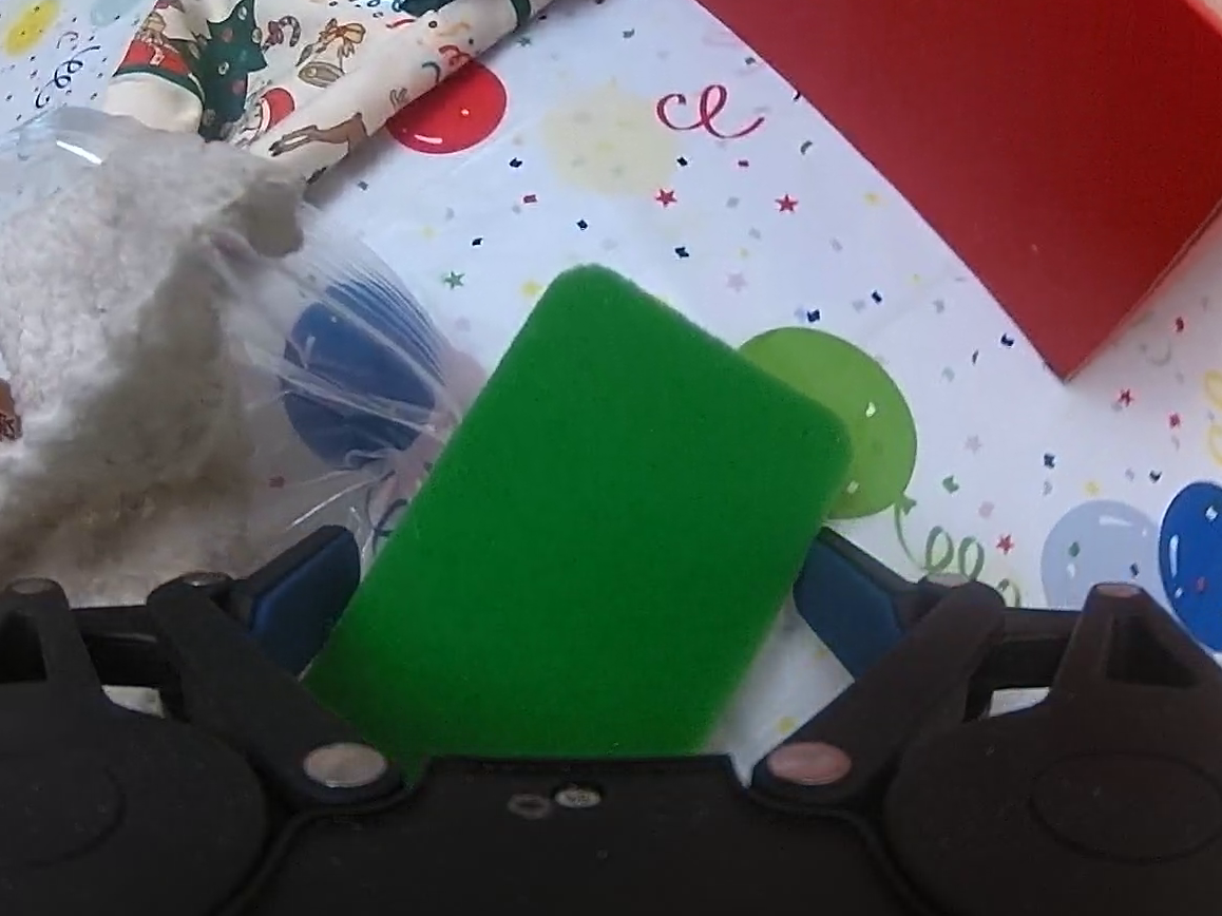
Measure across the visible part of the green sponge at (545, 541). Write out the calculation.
Actual span ≈ 6.5 cm
Edge pixels: (431, 469), (746, 668)
Span in the image = sqrt((746 - 431)^2 + (668 - 469)^2) = 373 px
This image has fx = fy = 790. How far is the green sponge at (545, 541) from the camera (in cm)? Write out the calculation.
Distance from the camera = focal length * actual span / span in the image = 790 * 6.5 / 373 = 13.8 cm
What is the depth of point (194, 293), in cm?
10.3
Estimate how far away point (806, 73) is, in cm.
20.7
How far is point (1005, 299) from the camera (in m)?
0.177
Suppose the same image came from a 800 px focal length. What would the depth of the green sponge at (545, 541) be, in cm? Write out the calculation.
Distance from the camera = focal length * actual span / span in the image = 800 * 6.5 / 373 = 13.9 cm
